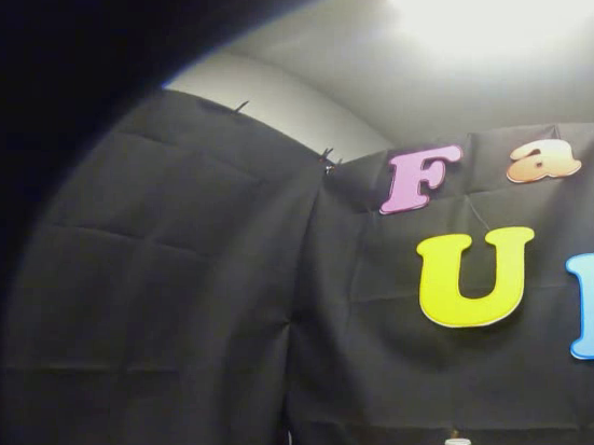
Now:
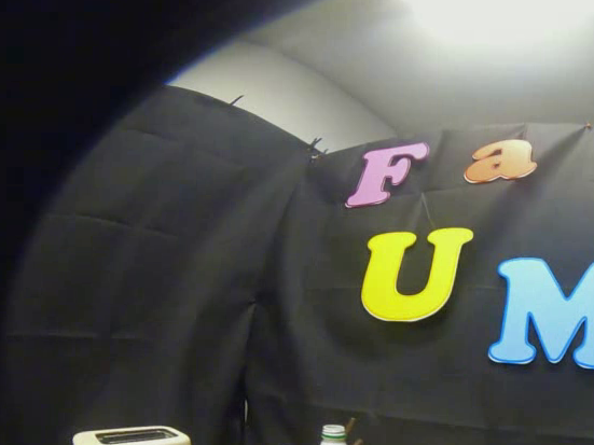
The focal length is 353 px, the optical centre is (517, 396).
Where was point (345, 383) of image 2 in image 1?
[412, 398]
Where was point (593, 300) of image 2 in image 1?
out of view
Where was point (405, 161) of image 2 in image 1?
[439, 164]
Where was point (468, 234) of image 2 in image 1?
[529, 232]
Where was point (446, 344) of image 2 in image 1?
[520, 346]
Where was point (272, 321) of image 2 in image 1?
[313, 339]
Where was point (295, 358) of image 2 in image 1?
[349, 376]
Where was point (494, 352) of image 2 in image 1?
[576, 350]
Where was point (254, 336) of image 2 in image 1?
[293, 358]
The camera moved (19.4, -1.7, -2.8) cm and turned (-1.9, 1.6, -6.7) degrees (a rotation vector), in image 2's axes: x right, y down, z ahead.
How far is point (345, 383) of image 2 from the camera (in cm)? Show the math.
Match in image 1: (412, 398)
Lens distortion: too large to triangulate
Depth ≈ 89.0 cm
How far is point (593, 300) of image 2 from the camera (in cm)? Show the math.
Match in image 1: out of view, so can't triangulate
Depth ≈ 79.4 cm
